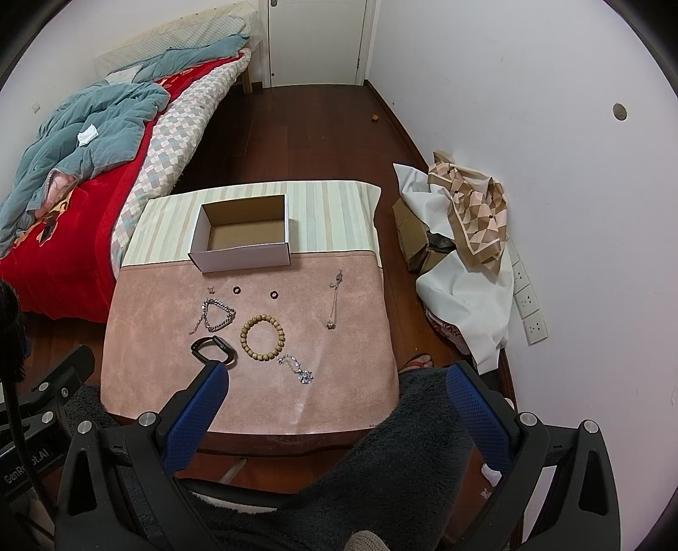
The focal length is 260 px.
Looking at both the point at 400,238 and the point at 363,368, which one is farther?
the point at 400,238

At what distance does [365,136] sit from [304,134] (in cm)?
39.6

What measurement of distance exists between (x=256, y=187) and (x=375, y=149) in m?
1.12

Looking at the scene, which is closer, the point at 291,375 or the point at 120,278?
the point at 291,375

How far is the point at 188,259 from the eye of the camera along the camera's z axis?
1.581ft

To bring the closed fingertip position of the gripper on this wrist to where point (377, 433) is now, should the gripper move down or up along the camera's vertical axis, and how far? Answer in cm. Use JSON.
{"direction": "down", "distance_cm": 16.6}

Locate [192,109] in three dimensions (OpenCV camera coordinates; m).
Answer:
(-0.598, -0.738, 0.769)

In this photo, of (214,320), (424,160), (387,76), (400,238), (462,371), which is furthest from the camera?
(387,76)

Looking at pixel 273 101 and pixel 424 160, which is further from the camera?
pixel 273 101

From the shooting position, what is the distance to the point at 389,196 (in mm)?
1244

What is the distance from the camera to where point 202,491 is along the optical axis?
0.29m

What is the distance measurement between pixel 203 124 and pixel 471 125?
3.559 feet

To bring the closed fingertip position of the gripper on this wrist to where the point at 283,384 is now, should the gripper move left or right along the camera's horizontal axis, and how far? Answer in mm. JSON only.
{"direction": "left", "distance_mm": 87}

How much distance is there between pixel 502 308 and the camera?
752 millimetres

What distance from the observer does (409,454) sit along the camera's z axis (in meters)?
0.27

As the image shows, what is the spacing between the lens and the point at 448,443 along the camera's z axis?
0.27m

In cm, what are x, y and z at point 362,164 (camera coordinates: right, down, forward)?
(14.3, -69.6, 134.9)

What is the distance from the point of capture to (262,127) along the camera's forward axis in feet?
4.87

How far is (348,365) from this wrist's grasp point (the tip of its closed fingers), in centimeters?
30.4

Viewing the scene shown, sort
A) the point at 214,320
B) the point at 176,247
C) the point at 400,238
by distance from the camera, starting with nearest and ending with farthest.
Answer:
1. the point at 214,320
2. the point at 176,247
3. the point at 400,238

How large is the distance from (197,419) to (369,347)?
0.38 m

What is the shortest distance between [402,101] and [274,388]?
5.894ft

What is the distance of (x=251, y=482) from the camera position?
64.1cm

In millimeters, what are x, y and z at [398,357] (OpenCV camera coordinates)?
(217, 244, 882)

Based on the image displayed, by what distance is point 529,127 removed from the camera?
0.53 metres

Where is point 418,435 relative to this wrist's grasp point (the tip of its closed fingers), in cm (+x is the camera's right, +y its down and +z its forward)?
(10.5, 15.6, 16.0)

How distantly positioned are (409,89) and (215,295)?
1.62 metres
